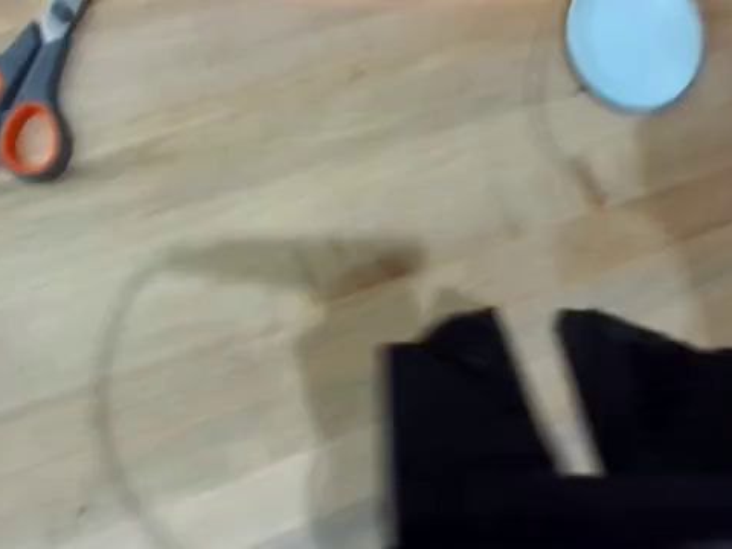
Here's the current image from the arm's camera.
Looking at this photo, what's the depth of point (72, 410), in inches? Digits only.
14.5
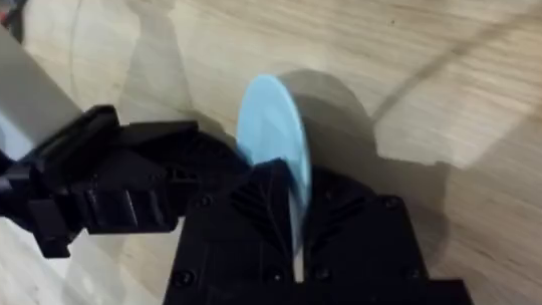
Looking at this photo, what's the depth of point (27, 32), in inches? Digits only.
17.5
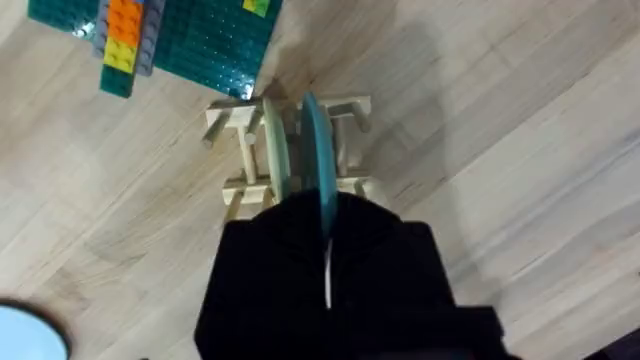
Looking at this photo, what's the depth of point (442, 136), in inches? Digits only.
12.2
